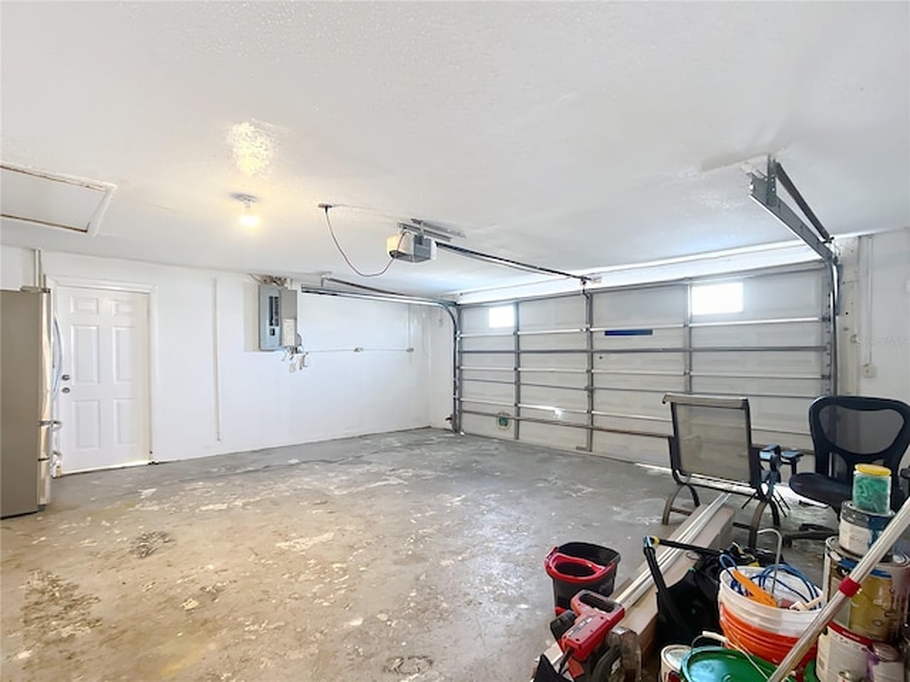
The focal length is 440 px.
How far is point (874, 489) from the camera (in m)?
1.245
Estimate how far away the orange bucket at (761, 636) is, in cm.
144.8
